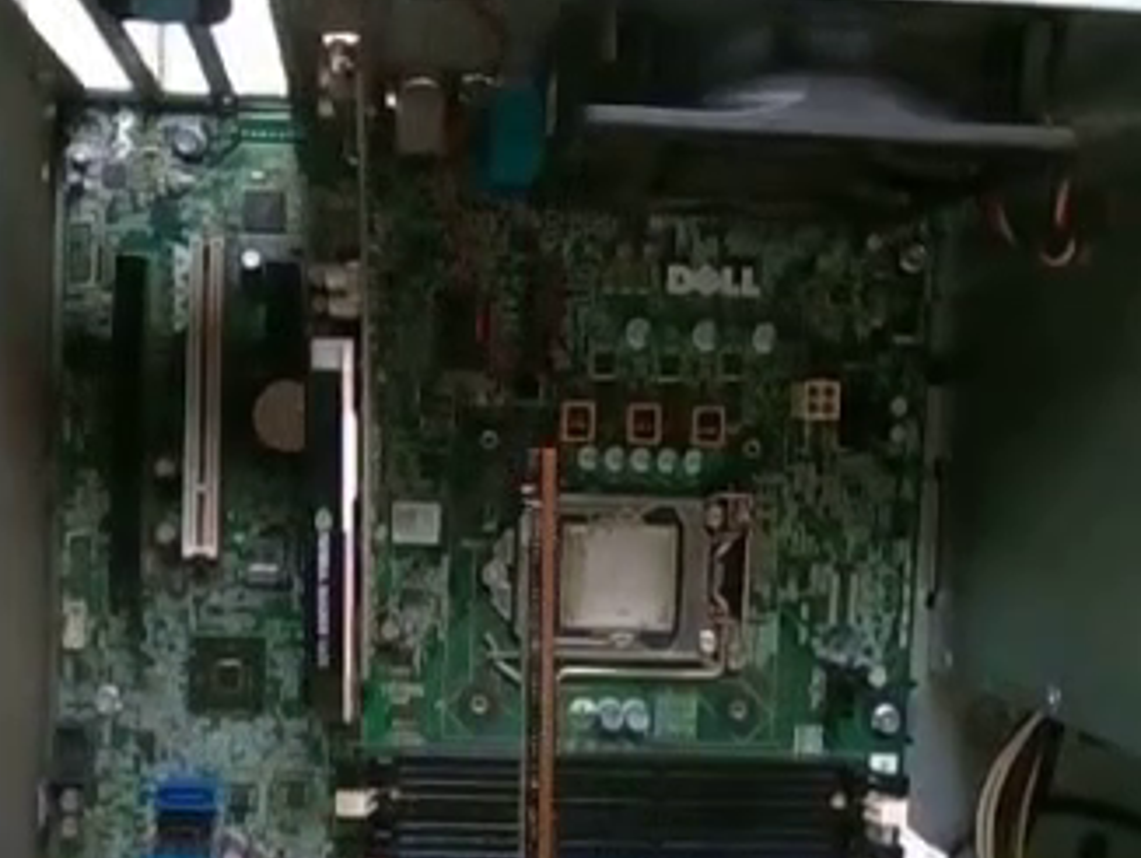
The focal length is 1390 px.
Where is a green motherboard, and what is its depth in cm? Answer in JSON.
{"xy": [719, 376], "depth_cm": 39.1}
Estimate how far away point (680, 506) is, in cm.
39.0
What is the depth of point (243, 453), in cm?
38.3
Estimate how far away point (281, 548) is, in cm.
39.0
